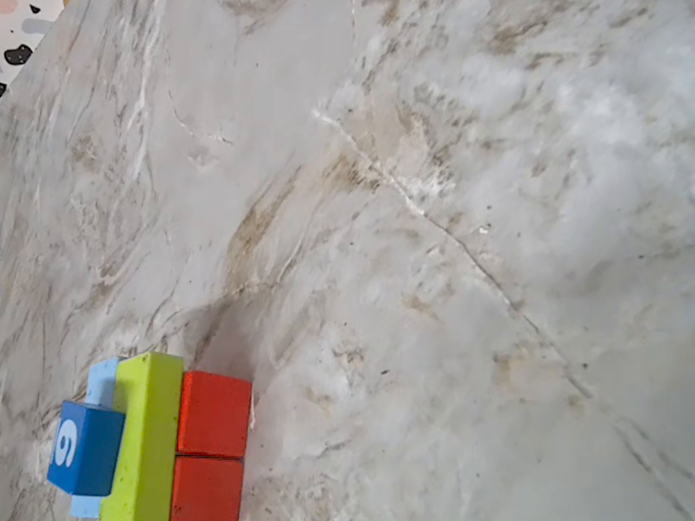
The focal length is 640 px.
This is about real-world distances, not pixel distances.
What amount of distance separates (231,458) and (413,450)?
0.300ft

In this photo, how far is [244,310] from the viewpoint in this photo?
0.279 metres

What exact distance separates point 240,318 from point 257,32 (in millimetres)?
139

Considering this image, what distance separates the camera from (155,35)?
44.1 cm

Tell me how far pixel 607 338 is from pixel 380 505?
0.084 metres

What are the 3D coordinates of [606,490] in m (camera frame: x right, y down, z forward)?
(0.060, 0.051, 0.147)

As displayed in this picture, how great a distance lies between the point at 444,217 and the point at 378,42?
8.3 centimetres

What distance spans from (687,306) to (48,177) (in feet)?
1.772

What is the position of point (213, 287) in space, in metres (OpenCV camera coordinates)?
(-0.064, 0.013, 0.303)

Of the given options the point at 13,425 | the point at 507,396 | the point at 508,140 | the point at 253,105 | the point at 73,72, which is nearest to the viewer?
the point at 507,396

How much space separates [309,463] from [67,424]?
96 mm

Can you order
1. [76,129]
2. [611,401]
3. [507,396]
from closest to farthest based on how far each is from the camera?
[611,401] < [507,396] < [76,129]

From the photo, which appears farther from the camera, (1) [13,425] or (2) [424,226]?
(1) [13,425]

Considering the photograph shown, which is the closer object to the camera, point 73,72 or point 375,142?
point 375,142

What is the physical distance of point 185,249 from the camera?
0.333 m

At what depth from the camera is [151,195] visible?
1.259ft

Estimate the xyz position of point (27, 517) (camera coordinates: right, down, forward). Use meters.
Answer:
(-0.216, 0.163, 0.415)

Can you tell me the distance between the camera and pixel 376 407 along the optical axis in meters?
0.207

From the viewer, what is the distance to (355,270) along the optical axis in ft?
0.762

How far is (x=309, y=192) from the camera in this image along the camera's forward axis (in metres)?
0.264

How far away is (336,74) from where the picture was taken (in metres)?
0.270

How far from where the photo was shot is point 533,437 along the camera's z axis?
6.44 inches

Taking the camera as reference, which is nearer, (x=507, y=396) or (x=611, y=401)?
(x=611, y=401)
